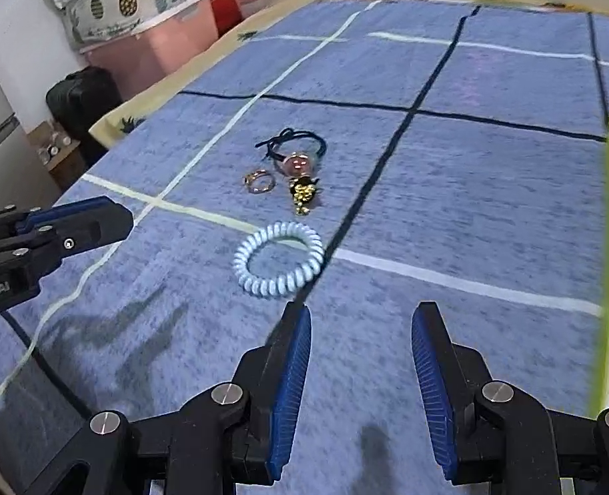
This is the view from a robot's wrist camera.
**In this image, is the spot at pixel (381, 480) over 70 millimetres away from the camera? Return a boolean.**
True

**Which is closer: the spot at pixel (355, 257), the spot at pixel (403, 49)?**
The spot at pixel (355, 257)

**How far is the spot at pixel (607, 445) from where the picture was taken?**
54 millimetres

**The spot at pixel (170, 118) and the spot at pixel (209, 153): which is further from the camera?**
The spot at pixel (170, 118)

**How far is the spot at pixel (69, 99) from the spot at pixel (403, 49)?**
1371 millimetres

